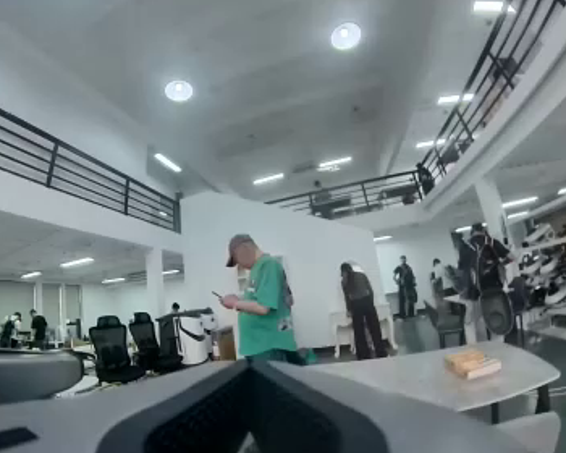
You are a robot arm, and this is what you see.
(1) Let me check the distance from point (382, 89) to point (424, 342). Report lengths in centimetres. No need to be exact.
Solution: 522 cm
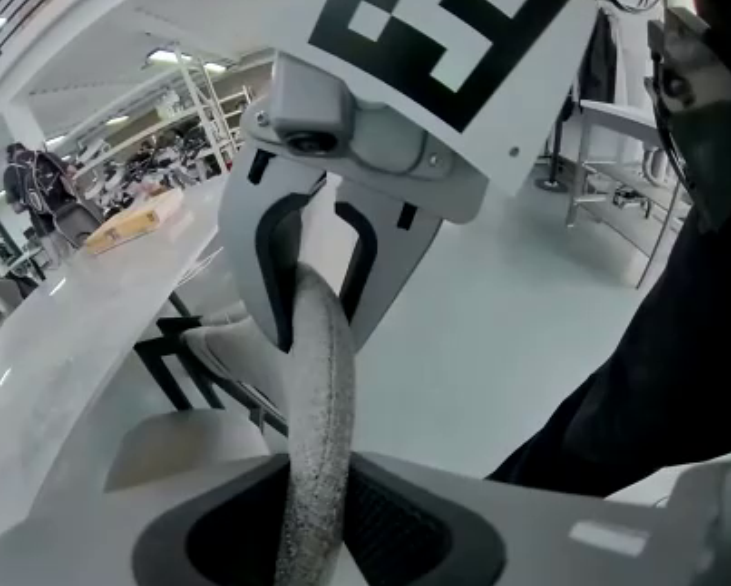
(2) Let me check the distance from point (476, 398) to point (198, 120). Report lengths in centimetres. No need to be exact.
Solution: 319 cm
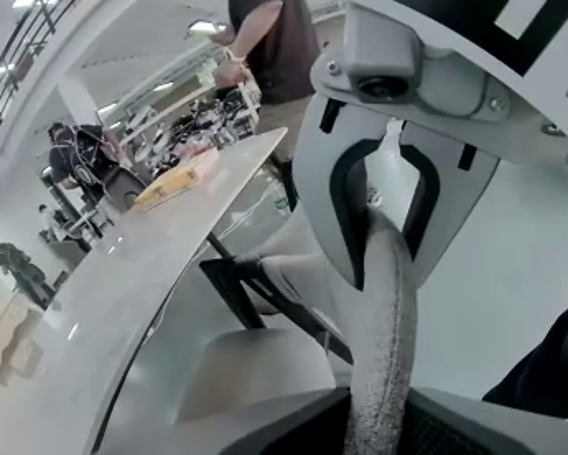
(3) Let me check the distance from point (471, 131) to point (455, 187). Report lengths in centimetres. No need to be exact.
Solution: 3 cm
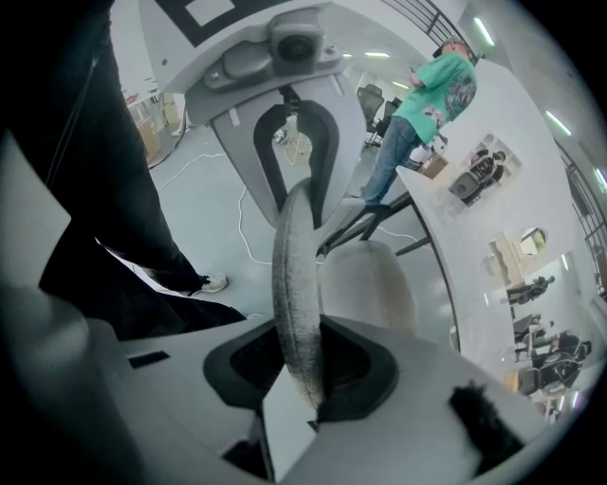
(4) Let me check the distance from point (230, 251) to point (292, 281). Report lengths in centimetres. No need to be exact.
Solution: 91 cm
